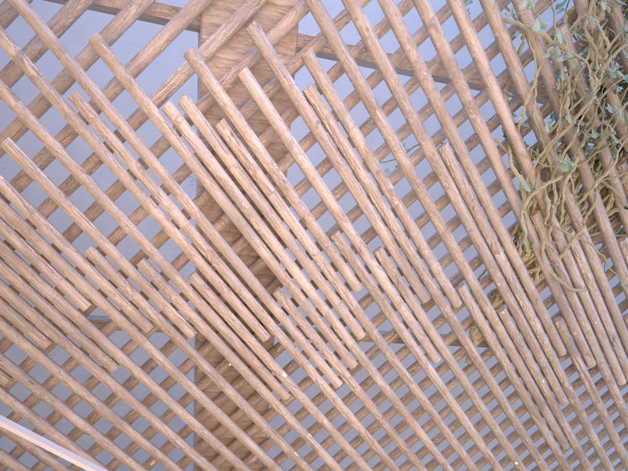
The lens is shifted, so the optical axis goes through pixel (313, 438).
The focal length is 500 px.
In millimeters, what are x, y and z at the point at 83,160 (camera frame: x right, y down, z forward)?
(-1171, -1413, 2565)

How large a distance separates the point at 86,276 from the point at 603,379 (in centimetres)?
263

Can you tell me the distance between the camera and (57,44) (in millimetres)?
1143

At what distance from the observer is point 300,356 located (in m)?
1.61

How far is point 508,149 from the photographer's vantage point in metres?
1.50

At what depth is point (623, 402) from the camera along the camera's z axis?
6.71 feet

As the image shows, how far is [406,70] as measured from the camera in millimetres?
1449

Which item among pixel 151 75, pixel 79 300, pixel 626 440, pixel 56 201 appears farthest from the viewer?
pixel 626 440

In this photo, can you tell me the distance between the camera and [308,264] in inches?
58.7

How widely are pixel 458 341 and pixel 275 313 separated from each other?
2.37ft

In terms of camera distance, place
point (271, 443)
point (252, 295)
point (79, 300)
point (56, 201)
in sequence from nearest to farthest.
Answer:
point (56, 201), point (79, 300), point (252, 295), point (271, 443)

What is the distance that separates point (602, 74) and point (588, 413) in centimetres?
120

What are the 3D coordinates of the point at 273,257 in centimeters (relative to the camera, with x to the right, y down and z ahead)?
(-12, -52, 146)

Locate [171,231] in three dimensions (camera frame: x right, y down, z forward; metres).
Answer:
(-0.38, -0.56, 1.36)

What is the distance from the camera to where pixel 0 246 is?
1.28 m

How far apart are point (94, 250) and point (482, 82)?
123cm

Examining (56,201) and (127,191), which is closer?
(56,201)

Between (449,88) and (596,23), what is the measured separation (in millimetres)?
383

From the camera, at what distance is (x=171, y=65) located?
2.45 metres

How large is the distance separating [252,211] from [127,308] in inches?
17.3

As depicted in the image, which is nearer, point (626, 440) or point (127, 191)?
point (127, 191)

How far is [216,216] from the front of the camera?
146cm

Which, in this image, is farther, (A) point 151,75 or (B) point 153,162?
(A) point 151,75
